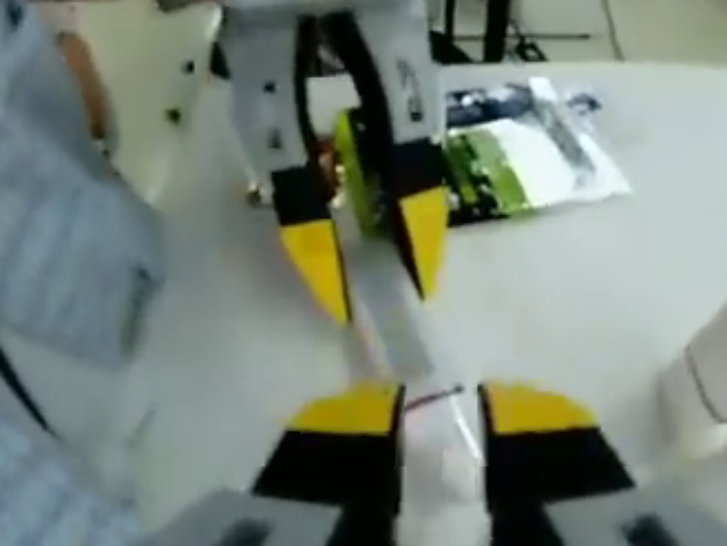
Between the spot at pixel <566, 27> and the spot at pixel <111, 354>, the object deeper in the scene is the spot at pixel <566, 27>.
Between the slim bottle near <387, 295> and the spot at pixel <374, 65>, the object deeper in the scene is the slim bottle near <387, 295>.
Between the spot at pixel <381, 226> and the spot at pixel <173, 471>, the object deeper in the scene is the spot at pixel <381, 226>.
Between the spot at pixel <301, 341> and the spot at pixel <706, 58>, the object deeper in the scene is the spot at pixel <706, 58>.
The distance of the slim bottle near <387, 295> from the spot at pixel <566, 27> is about 79.0 inches.
